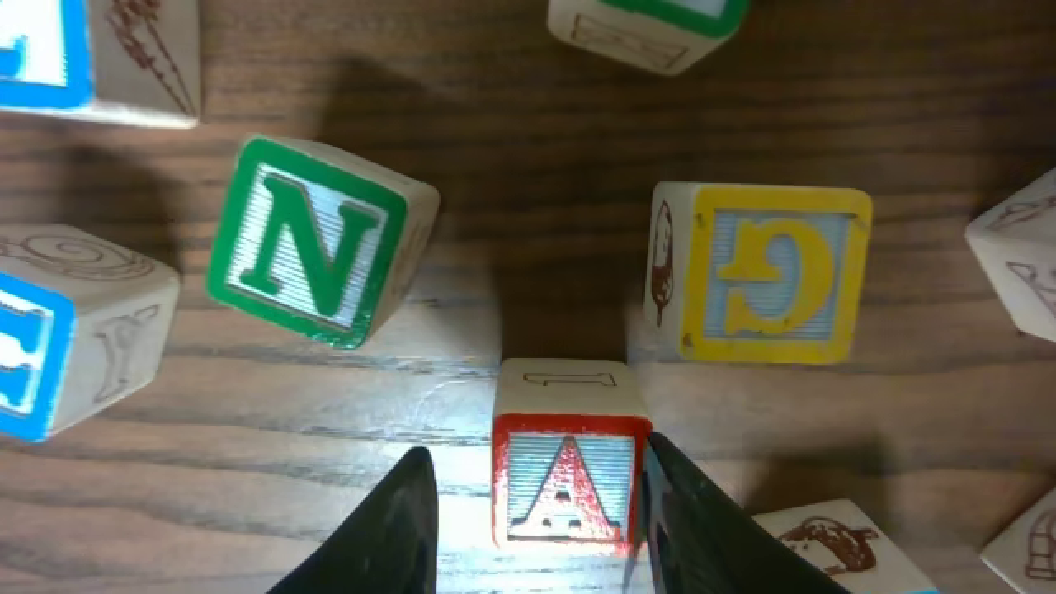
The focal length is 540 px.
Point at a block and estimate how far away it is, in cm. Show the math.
Position in the image: (756, 246)
Endpoints: (753, 362), (760, 187)
Size in the image = √((760 - 753)² + (362 - 187)²) = 175 px
Physical size ≈ 3.0 cm
Depth = focal length × physical size / size in the image = 540 × 3.0 / 175 = 9.3 cm
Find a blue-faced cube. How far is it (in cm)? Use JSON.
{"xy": [96, 55], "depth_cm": 8.6}
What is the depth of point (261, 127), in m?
0.12
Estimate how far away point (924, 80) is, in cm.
11.2
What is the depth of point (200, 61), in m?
0.11
